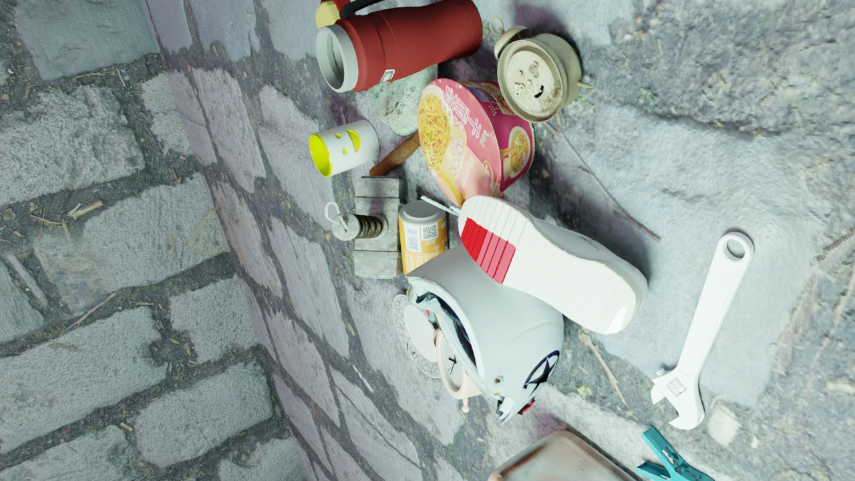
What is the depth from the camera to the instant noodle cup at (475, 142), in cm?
80.4
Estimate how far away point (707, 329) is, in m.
0.645
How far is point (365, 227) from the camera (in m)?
0.921
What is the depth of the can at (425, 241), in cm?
104.2
